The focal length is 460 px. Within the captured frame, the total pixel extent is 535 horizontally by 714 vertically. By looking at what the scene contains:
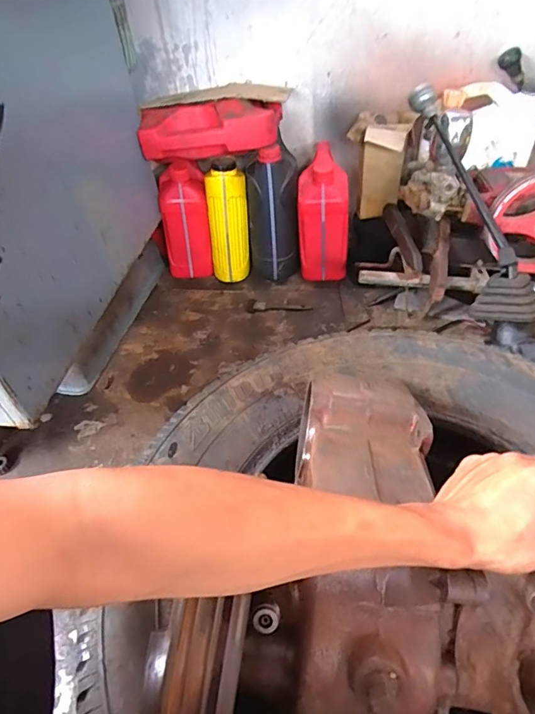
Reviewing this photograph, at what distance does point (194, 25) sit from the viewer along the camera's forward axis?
3.230 feet

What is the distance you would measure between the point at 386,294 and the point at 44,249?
723 millimetres

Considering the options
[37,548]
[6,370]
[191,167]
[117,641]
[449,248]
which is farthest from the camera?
[191,167]

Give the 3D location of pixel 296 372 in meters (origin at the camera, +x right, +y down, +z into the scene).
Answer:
(0.044, 0.023, 0.691)

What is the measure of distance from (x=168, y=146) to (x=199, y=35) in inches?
10.68

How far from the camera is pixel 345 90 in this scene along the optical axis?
100.8 cm

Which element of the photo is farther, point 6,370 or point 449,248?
point 449,248

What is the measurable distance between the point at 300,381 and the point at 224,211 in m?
0.541

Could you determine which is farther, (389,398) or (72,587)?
(389,398)

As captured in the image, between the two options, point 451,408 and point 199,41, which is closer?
point 451,408

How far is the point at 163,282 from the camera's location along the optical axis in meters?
1.186

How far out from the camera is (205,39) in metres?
0.998

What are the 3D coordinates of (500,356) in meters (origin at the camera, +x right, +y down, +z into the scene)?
(0.339, -0.002, 0.665)

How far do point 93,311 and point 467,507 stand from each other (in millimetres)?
685

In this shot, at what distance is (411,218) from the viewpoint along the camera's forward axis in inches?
41.17

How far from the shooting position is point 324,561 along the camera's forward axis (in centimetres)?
29.5

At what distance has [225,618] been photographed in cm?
31.6

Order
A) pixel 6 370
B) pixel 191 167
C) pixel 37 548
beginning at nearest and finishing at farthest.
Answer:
pixel 37 548, pixel 6 370, pixel 191 167

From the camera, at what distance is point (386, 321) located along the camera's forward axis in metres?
1.028

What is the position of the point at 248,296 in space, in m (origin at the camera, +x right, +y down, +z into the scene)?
(-0.047, -0.152, 1.138)

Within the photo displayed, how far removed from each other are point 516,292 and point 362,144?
478 mm

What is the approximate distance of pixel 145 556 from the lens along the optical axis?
9.83 inches

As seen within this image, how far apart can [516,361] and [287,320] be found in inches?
20.21
